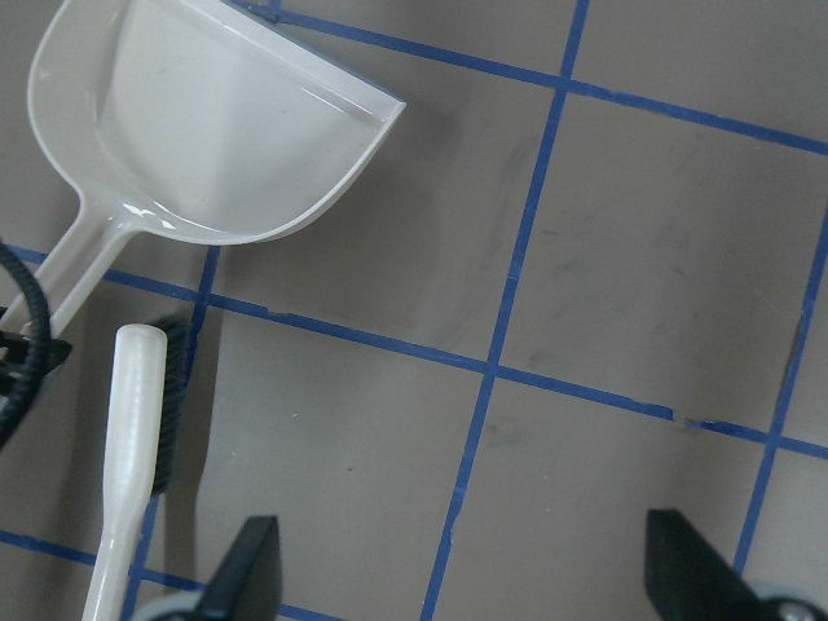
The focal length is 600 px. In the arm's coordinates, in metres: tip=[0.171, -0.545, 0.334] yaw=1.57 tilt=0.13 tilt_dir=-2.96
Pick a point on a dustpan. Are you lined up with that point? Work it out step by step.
Dustpan: at (194, 126)
Going straight down, the gripper lands at: (443, 394)
Error right in the image ≈ -0.198 m
Error up in the image ≈ 0.220 m
Image right, in the arm's axes = (cos(yaw), sin(yaw)) = (cos(1.57), sin(1.57)) = (0.001, 1.000)
Image up, in the arm's axes = (-sin(yaw), cos(yaw)) = (-1.000, 0.001)
Move = error right × image right + error up × image up = -0.198 × (0.001, 1.000) + 0.220 × (-1.000, 0.001) = (-0.220, -0.198) m
Goal = tip + move = (0.171, -0.545) + (-0.220, -0.198) = (-0.049, -0.743) m
Distance to move = √((-0.220)² + (-0.198)²) = 0.296 m
Lined up (within 0.02 m)? 0.296 ≥ 0.02, so no
